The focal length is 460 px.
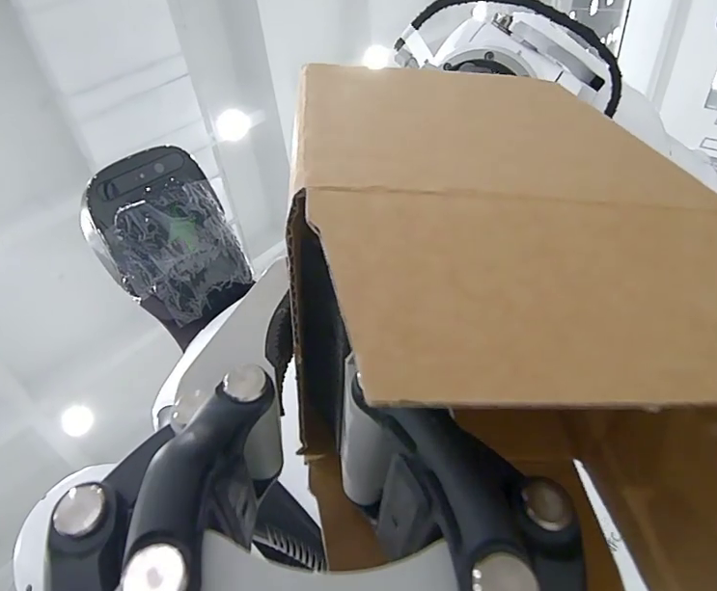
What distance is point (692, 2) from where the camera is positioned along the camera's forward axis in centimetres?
474.5

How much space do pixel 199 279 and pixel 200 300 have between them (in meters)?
0.025

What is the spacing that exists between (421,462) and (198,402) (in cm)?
4.3

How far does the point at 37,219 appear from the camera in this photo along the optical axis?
10.489ft

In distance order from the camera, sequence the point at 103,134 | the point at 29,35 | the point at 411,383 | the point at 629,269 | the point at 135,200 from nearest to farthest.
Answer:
the point at 411,383 < the point at 629,269 < the point at 135,200 < the point at 29,35 < the point at 103,134

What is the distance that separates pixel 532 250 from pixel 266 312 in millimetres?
60

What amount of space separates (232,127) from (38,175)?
1538 millimetres

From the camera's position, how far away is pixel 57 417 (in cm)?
386.9

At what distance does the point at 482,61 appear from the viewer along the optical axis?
278mm

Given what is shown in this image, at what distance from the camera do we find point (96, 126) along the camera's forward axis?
306.1 centimetres

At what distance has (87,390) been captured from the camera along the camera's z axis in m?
3.968

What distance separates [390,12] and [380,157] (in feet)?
16.733

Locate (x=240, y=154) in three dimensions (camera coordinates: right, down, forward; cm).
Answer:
(-108.6, -128.2, 408.2)

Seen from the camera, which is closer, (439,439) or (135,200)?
(439,439)

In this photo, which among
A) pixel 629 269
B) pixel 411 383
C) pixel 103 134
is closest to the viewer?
pixel 411 383

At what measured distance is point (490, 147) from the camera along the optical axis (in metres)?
0.115

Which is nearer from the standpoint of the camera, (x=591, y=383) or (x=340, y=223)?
(x=591, y=383)

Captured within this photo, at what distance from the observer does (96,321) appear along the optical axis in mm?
3786

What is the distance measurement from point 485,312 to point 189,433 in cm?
5.3

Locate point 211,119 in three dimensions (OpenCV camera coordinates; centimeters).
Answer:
(-125.2, -149.0, 375.5)

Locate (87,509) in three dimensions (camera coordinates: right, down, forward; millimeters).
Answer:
(-40, 32, 68)

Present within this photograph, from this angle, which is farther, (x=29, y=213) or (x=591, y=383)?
(x=29, y=213)

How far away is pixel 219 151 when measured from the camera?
3.894m
